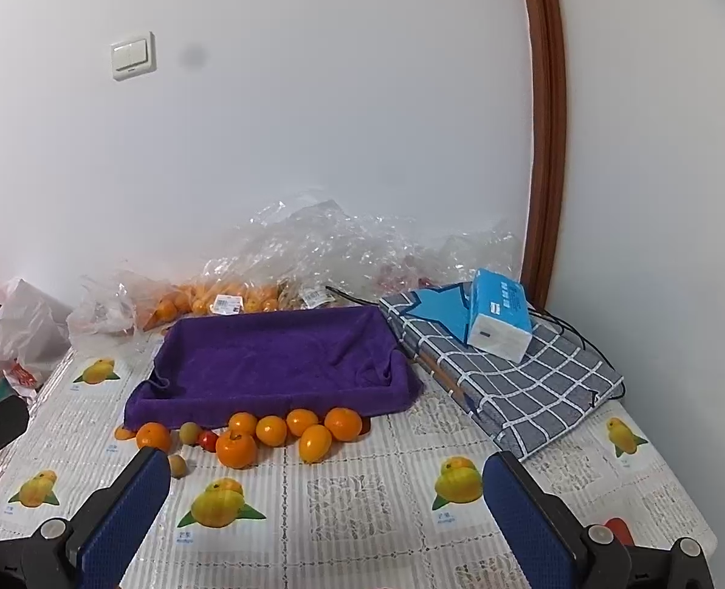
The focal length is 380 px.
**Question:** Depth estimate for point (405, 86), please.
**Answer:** It's roughly 24.7 inches from the lens.

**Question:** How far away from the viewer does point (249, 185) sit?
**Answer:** I'd estimate 26.0 inches.

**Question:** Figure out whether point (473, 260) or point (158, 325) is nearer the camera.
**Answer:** Should be point (158, 325).

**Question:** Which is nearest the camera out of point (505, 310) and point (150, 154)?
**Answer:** I'd say point (505, 310).

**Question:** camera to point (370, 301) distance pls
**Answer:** Roughly 24.6 inches from the viewpoint.

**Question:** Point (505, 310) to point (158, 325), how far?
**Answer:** Close to 23.0 inches.

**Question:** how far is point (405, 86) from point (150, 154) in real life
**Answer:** ~19.5 inches

